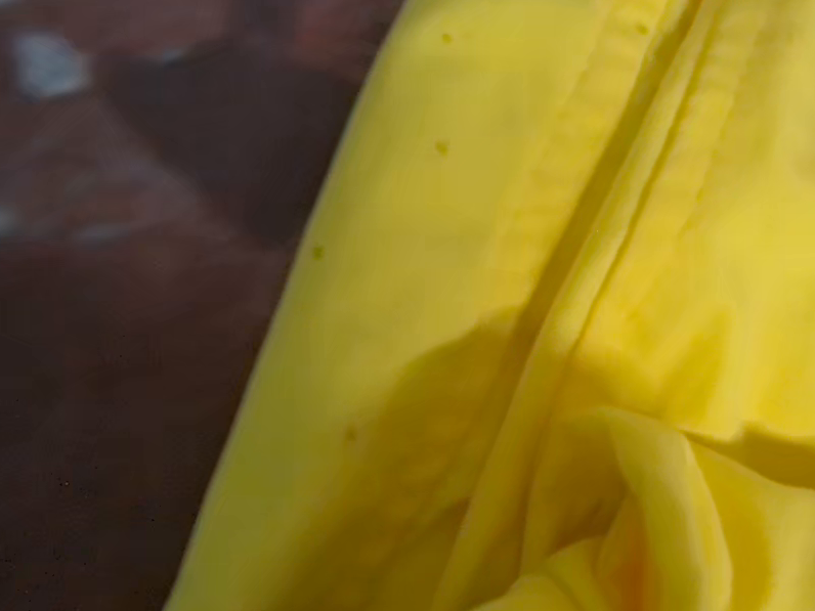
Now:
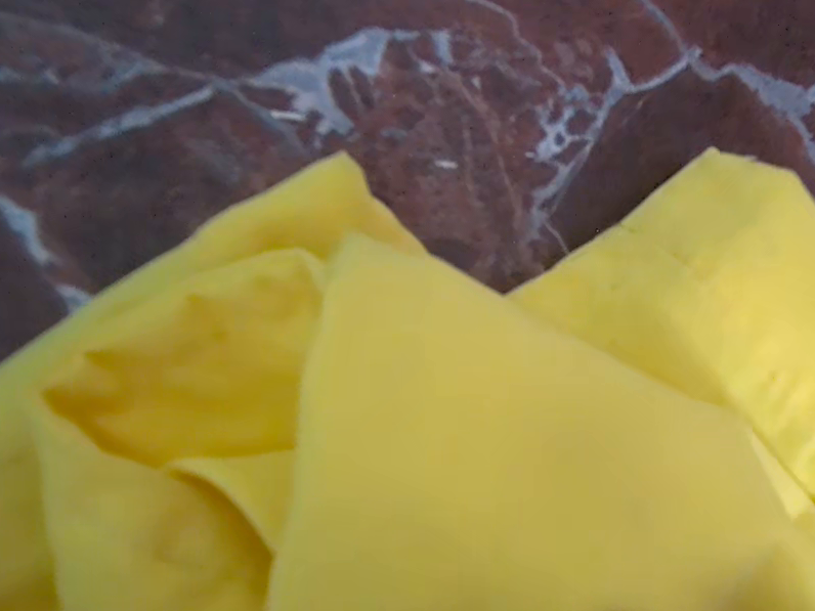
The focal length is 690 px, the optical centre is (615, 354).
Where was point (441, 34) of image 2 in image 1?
out of view
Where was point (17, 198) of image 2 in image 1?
out of view
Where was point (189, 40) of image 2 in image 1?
out of view
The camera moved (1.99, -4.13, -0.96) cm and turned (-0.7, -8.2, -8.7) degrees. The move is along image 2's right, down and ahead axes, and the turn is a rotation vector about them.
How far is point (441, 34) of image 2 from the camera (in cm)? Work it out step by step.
In image 1: out of view, so can't triangulate
Estimated depth ≈ 10.6 cm
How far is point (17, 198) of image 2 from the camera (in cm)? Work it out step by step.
In image 1: out of view, so can't triangulate
Estimated depth ≈ 8.5 cm
